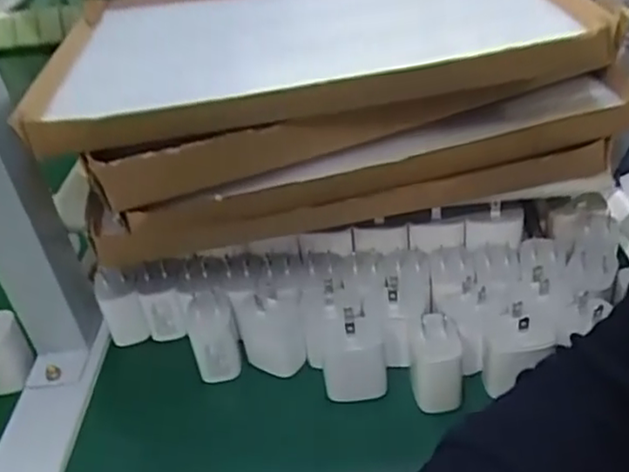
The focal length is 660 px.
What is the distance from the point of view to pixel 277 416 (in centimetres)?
45.9

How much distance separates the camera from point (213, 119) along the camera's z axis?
38.4cm

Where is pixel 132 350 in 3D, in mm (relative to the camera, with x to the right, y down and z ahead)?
(-137, 86, 499)

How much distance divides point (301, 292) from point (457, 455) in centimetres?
16.2

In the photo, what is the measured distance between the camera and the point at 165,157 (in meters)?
0.388

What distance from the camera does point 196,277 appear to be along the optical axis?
476 mm

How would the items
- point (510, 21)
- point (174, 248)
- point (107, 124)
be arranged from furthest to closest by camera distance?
point (510, 21) → point (174, 248) → point (107, 124)

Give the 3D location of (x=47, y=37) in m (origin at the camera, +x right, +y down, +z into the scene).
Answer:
(-0.430, -0.321, 1.068)

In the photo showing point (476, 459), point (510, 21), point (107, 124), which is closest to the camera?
point (476, 459)

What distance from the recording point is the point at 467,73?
377 mm

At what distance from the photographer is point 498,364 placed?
39.8 centimetres

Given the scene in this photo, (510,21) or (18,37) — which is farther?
(18,37)

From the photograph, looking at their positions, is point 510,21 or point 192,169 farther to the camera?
point 510,21

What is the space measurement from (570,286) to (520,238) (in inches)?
2.44

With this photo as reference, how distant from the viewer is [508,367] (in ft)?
1.305

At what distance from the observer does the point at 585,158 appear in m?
0.441

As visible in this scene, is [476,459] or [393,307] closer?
[476,459]

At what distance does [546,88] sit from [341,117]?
0.155 m

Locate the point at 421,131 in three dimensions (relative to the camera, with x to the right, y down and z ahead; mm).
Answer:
(72, -70, 446)

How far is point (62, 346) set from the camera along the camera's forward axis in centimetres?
49.0

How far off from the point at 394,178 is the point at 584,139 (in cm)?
12.9

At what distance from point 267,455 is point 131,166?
8.45 inches

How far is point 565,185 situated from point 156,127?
10.73 inches
